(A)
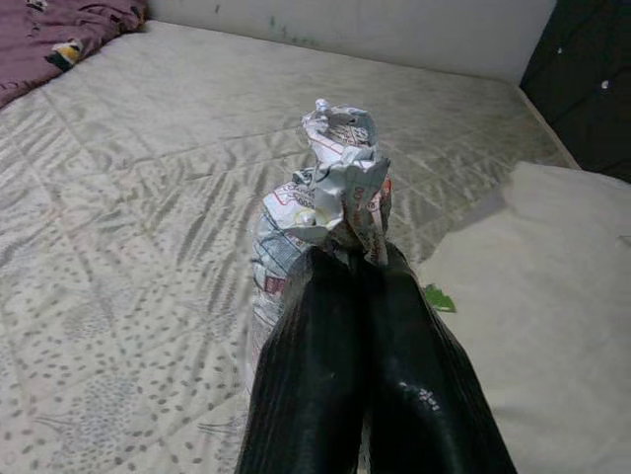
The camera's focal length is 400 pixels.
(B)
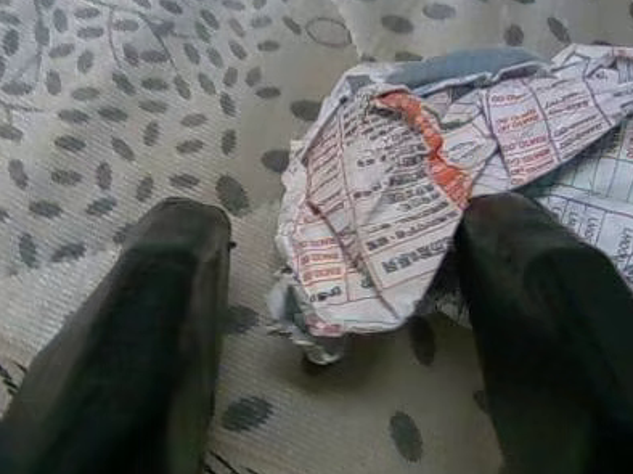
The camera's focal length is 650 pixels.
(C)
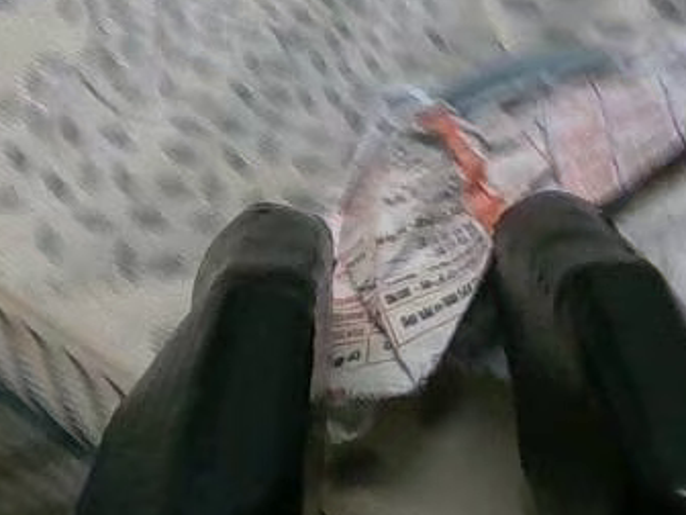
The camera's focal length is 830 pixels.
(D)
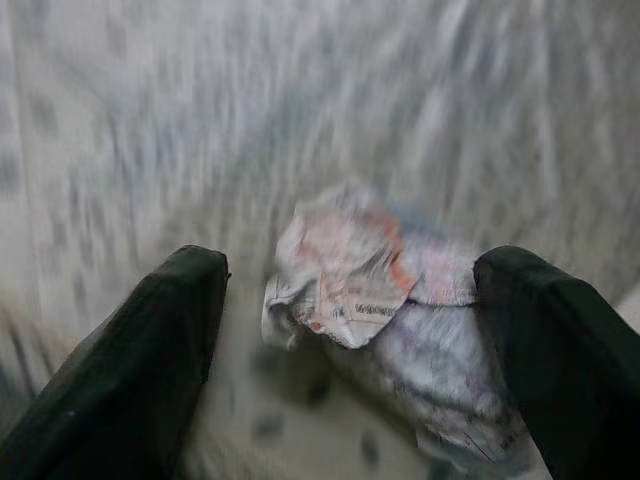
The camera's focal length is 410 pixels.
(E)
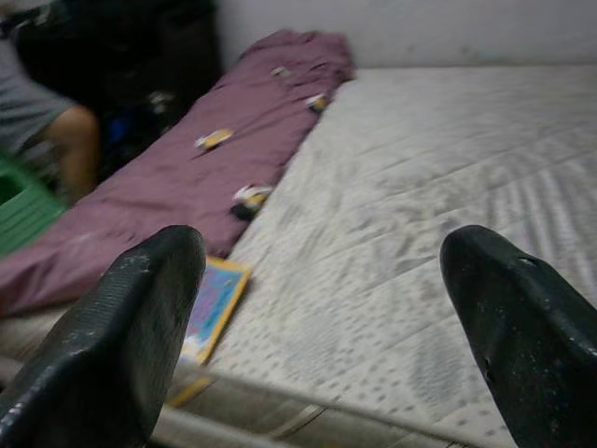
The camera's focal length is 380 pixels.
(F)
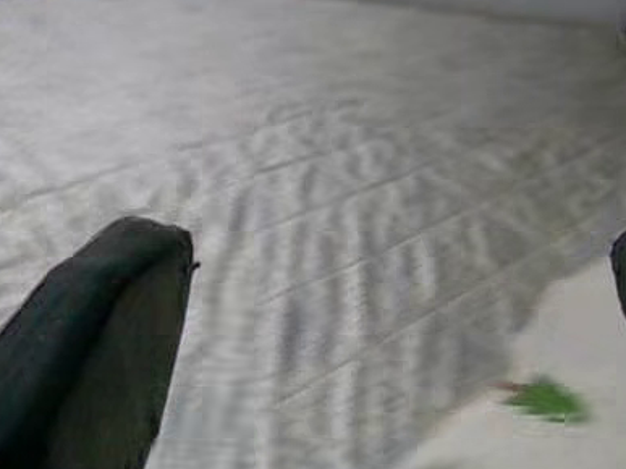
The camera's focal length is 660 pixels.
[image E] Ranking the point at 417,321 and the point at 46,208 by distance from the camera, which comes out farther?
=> point at 46,208
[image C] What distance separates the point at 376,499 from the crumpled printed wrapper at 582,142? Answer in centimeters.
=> 6.3
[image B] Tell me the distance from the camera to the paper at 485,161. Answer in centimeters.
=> 10.5
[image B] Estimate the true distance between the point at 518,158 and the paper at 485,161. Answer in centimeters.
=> 0.5
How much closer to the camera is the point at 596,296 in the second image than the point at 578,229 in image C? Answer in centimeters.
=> 2.5
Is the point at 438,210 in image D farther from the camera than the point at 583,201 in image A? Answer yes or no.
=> no
